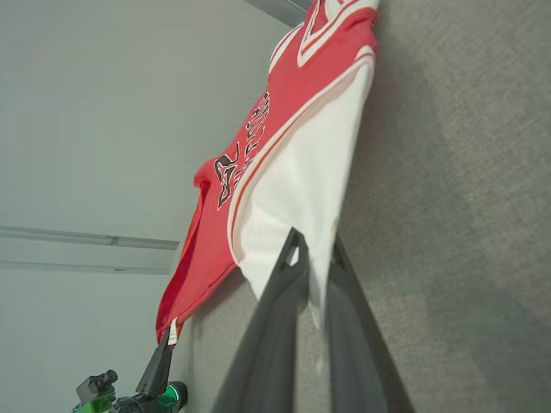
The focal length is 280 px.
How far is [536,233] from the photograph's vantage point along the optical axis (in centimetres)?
8.7

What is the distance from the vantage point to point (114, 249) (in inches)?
43.37

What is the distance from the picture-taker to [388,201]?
0.460ft

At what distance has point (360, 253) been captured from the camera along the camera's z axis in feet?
0.493

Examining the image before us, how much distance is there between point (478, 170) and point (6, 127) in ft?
2.845

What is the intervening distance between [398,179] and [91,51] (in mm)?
633

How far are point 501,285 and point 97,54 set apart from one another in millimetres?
689

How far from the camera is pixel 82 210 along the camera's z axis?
0.903m

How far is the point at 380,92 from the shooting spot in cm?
15.9

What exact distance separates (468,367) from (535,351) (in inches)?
0.96

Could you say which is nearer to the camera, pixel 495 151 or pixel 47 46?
pixel 495 151

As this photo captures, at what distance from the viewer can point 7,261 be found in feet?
3.028

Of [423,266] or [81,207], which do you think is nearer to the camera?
[423,266]

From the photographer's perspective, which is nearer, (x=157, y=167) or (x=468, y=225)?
(x=468, y=225)

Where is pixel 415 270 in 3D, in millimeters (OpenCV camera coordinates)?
(63, 29, 122)

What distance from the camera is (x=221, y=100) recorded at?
2.189 feet

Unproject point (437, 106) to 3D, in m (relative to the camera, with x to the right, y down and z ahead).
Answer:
(0.076, -0.047, 0.126)

